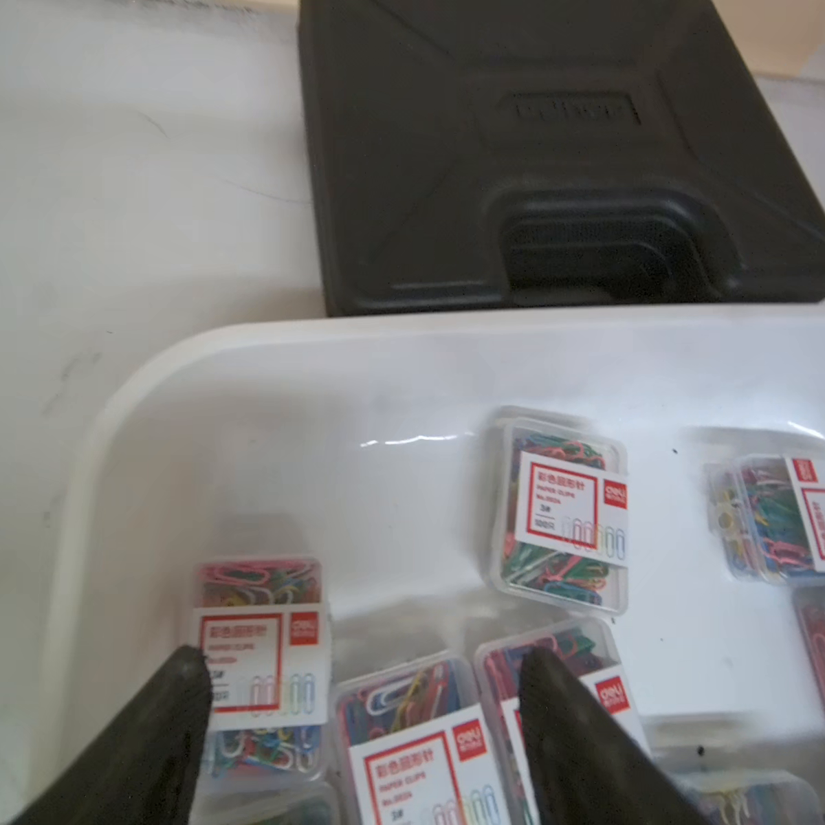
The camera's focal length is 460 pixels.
To point right at the black hard case seen at column 531, row 179, I need to shift 6.8 centimeters to the right and 8.2 centimeters up.
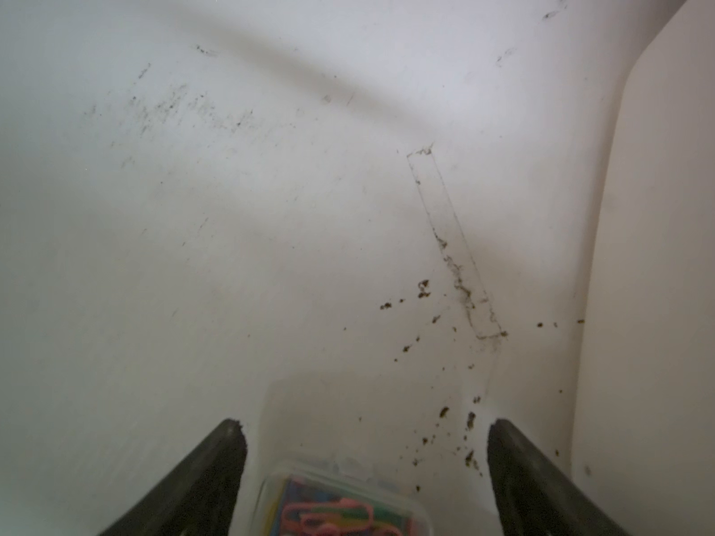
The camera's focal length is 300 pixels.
To point right at the end clip box seen at column 344, row 505, I need to shift 0.8 centimeters to the left and 2.7 centimeters down.
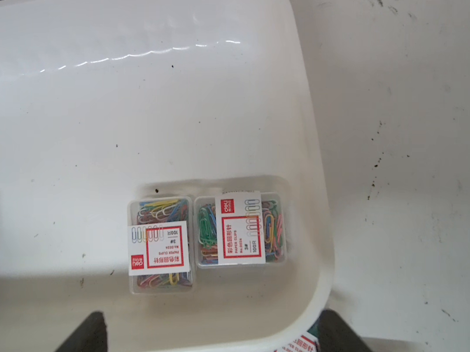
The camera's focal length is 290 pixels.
To point right at the shallow white tray seen at column 54, row 111, I need to shift 15.1 centimeters to the left and 0.3 centimeters up.
